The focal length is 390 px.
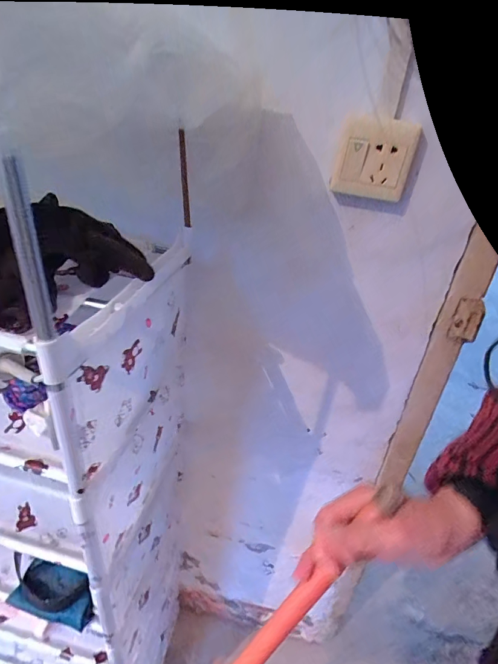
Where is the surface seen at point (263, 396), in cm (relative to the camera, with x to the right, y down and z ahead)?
(2.6, 11.2, 67.3)

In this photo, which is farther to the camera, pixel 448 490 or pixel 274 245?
pixel 274 245

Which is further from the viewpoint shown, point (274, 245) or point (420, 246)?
point (274, 245)

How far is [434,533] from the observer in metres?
0.340

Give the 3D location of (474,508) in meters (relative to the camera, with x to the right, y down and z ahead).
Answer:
(0.204, 0.160, 0.349)

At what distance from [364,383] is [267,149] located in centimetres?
37.3

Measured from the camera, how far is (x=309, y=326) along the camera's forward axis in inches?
23.99

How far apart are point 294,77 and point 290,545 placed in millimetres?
837

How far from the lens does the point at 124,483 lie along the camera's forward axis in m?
0.454

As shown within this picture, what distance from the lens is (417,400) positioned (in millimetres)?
612

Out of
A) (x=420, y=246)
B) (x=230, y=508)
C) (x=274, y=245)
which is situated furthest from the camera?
(x=230, y=508)

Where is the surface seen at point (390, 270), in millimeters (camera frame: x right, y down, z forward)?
(196, -85, 535)

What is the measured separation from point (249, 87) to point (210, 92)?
0.063m

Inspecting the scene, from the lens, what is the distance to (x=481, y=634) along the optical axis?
1016 millimetres

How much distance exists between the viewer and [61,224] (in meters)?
0.338

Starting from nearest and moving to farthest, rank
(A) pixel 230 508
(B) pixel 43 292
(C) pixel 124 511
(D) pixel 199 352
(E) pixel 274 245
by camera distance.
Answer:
(B) pixel 43 292
(C) pixel 124 511
(E) pixel 274 245
(D) pixel 199 352
(A) pixel 230 508

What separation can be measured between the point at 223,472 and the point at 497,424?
0.530m

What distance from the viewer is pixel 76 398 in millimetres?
310

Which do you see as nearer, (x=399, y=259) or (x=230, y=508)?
(x=399, y=259)

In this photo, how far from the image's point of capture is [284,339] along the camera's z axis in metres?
0.625

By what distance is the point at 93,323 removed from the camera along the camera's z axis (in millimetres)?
319

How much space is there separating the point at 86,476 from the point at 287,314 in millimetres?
373

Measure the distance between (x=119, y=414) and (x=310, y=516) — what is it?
21.82 inches
